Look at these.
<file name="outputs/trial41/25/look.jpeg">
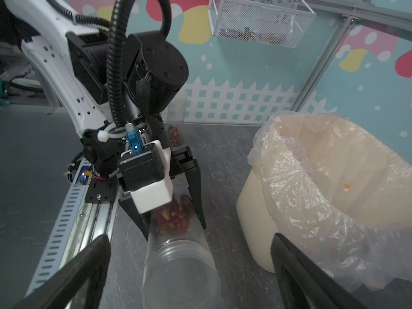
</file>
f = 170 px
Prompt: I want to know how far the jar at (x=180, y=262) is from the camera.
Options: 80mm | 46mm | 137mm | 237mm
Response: 137mm

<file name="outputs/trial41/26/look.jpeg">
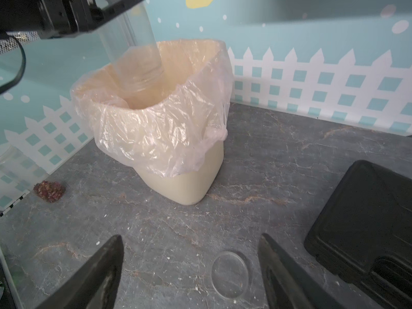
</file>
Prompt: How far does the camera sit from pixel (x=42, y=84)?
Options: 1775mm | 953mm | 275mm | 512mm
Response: 512mm

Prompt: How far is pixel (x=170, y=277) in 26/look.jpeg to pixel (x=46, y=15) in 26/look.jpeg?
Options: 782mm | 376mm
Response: 376mm

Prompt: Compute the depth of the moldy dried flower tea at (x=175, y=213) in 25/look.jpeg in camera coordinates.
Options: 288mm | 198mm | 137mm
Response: 198mm

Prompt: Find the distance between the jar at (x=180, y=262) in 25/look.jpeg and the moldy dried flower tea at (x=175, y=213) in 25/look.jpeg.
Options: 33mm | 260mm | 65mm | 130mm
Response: 65mm

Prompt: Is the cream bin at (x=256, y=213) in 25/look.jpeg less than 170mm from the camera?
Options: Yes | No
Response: No

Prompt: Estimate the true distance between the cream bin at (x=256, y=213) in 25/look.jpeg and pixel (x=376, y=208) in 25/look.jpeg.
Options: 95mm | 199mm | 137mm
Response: 199mm

